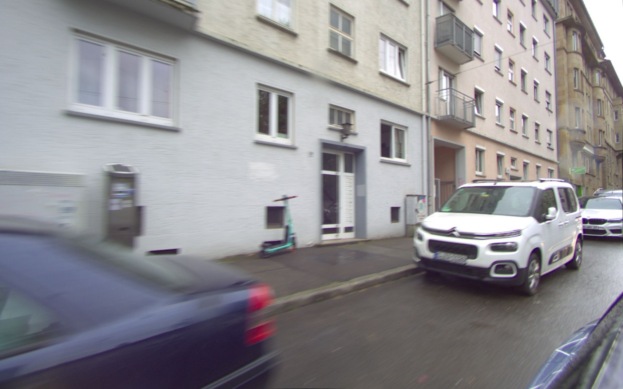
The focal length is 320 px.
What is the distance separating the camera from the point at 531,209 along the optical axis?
16.9 ft

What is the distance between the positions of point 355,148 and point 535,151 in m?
16.5

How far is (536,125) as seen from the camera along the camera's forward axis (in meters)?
20.7

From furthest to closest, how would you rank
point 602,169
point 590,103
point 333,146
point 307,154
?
point 602,169
point 590,103
point 333,146
point 307,154

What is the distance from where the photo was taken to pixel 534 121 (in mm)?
20404

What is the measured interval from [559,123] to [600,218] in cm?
1775

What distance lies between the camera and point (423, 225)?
5831 mm

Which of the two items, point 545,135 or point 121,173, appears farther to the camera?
point 545,135

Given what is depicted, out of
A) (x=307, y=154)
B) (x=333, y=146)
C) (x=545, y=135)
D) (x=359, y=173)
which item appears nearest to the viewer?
(x=307, y=154)

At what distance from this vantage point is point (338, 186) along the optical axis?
8837 millimetres

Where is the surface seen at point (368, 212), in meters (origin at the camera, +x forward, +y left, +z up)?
(9.60, -1.81, -0.64)

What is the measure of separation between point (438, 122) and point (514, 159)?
911 cm

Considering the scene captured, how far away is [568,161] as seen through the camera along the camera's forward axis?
26.5m

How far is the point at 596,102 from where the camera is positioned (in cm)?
3524

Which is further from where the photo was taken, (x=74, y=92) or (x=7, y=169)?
(x=74, y=92)

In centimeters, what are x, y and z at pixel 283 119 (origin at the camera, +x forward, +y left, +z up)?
(835, 61, 177)

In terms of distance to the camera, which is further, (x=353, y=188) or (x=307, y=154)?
(x=353, y=188)

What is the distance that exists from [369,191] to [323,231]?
1.89 m

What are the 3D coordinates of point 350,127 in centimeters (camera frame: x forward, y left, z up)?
(882, -119, 166)

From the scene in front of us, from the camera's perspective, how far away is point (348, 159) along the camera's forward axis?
10264 millimetres

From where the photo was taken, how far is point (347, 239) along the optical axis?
901 centimetres

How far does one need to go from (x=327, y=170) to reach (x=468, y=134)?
24.0 ft

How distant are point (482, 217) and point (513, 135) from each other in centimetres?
1570
